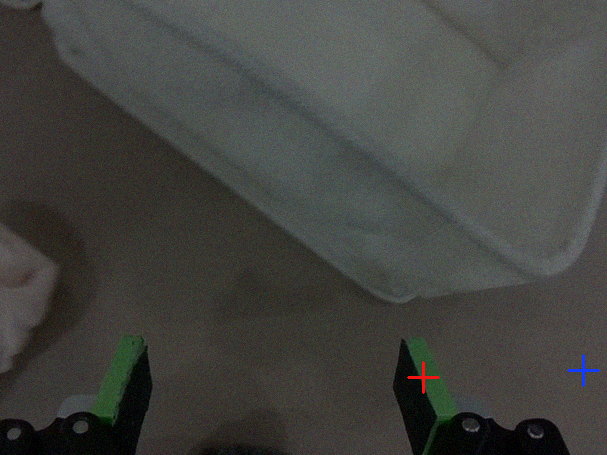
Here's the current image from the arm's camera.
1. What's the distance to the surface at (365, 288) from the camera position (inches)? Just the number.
10.4
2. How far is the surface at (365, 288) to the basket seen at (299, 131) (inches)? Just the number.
5.5
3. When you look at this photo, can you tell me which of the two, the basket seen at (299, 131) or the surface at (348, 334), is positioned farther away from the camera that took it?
surface at (348, 334)
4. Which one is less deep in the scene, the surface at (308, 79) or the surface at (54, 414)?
surface at (54, 414)
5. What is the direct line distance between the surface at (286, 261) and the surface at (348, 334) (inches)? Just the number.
2.3
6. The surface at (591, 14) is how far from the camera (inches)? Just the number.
8.5
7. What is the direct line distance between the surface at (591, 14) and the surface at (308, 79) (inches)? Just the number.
7.6
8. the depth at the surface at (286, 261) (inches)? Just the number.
10.2
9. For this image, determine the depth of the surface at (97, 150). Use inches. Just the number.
9.5
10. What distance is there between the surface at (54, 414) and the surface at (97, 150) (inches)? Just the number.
6.4
